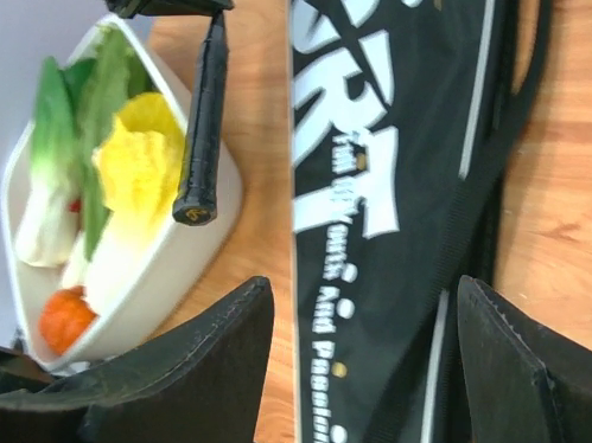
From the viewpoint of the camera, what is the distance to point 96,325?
1.443ft

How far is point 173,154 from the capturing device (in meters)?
0.408

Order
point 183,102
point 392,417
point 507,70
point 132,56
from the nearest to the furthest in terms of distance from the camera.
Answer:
1. point 392,417
2. point 507,70
3. point 183,102
4. point 132,56

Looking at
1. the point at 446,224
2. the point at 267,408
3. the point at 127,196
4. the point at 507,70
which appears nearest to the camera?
the point at 446,224

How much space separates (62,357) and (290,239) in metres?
0.222

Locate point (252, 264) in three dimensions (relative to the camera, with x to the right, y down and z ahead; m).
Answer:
(-0.036, 0.038, 0.454)

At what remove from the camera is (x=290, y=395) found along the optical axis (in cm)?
38.6

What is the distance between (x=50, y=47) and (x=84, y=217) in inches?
11.02

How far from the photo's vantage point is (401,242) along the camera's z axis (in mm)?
316

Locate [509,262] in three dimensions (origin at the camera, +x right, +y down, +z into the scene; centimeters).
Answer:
(13.1, 2.5, 29.8)

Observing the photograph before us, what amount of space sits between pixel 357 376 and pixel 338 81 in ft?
0.758

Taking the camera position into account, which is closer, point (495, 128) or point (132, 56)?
point (495, 128)

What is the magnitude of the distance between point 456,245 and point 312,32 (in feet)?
0.832

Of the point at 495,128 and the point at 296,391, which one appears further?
the point at 296,391

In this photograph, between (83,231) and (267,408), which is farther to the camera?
(83,231)

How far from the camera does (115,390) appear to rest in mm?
74

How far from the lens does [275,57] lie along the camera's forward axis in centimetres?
51.6

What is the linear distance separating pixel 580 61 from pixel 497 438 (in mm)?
287

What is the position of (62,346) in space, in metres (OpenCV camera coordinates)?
(-0.211, 0.115, 0.493)

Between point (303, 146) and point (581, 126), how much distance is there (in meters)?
0.212

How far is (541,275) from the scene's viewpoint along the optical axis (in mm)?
282

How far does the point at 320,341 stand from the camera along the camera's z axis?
1.111 feet

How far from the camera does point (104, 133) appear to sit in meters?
0.546
